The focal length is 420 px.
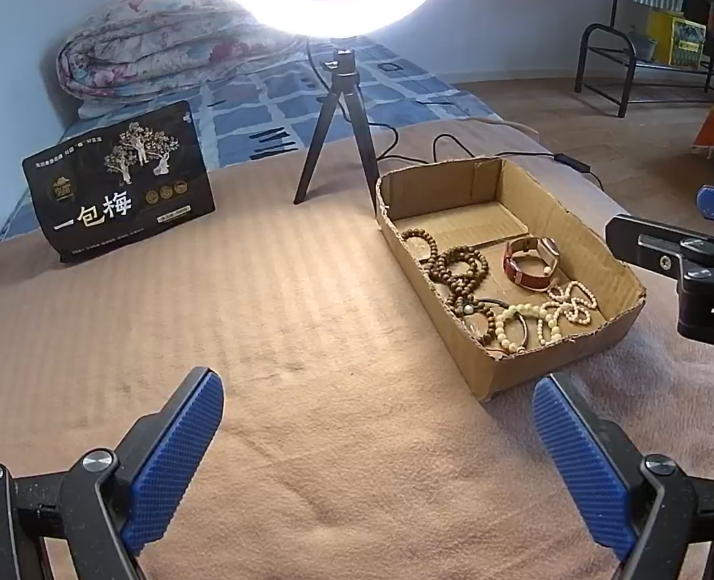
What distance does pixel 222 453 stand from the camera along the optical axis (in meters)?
0.297

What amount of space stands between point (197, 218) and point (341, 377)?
1.025 ft

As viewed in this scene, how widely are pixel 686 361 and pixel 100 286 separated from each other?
63.9 centimetres

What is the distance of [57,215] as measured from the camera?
1.392 feet

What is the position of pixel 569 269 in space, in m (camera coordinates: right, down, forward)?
(0.217, -0.018, 0.394)

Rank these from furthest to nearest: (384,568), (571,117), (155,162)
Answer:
(571,117), (155,162), (384,568)

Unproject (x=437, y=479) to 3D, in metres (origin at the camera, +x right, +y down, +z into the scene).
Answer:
(0.055, 0.136, 0.275)

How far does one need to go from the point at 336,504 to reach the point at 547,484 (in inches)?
5.95

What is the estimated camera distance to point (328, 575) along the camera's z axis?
0.231 meters

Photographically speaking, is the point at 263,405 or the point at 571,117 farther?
the point at 571,117

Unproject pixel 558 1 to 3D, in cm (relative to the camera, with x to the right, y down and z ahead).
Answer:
(99.7, -142.4, 155.8)

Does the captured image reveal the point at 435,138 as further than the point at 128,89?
No

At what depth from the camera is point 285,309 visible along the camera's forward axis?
1.315 feet

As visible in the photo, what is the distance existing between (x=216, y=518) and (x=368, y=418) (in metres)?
0.140

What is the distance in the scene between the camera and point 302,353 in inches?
14.30

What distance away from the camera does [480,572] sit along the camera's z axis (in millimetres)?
224

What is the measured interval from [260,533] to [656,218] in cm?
123.1

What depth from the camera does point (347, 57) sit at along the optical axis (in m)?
0.414

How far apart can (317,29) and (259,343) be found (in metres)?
0.321

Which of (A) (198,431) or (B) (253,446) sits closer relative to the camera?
(A) (198,431)

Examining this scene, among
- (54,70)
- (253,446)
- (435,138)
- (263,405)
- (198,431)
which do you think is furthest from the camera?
(54,70)

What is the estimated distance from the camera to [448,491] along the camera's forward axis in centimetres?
26.8

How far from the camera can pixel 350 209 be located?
1.689 ft
